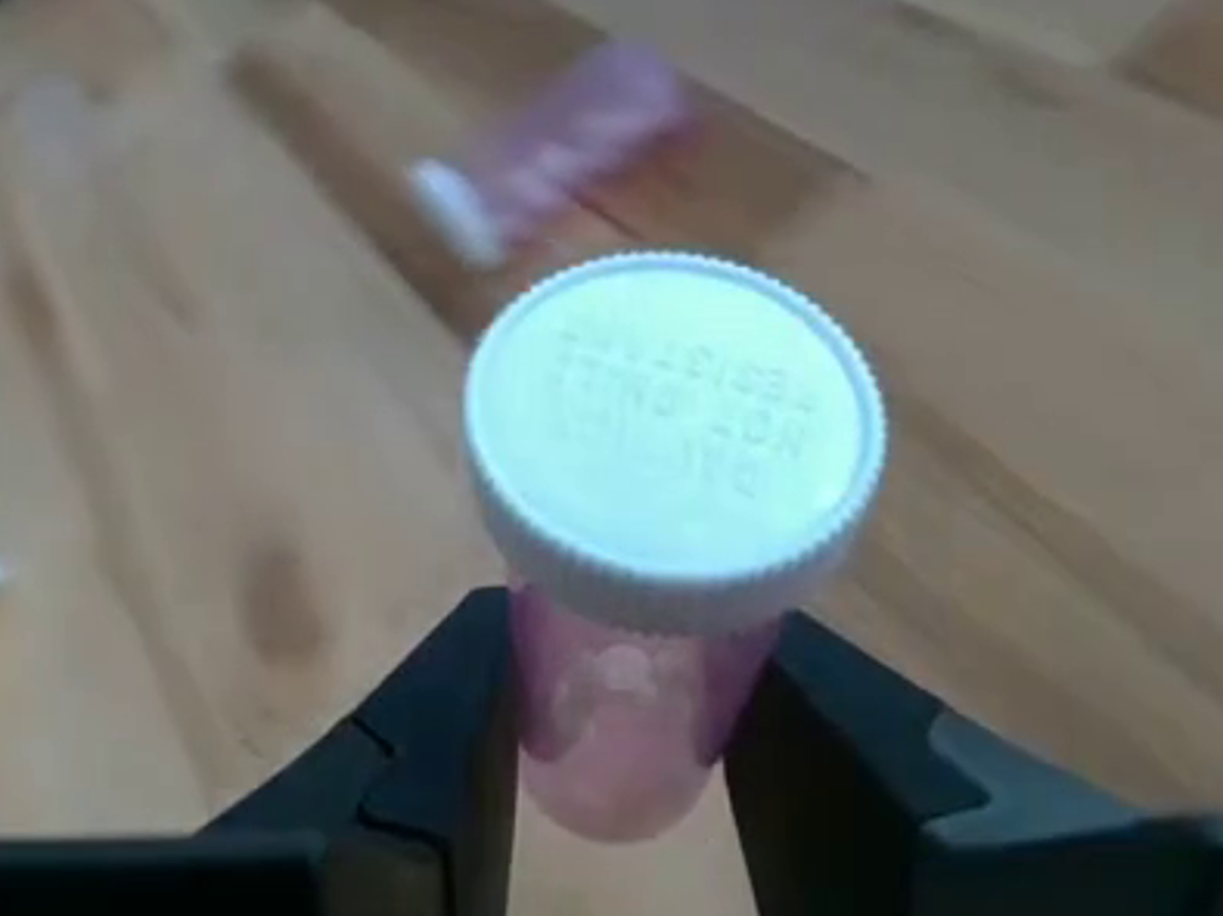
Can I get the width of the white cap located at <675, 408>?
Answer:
About 26mm.
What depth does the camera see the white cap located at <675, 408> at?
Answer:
About 63mm.
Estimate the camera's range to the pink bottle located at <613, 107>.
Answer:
About 249mm.
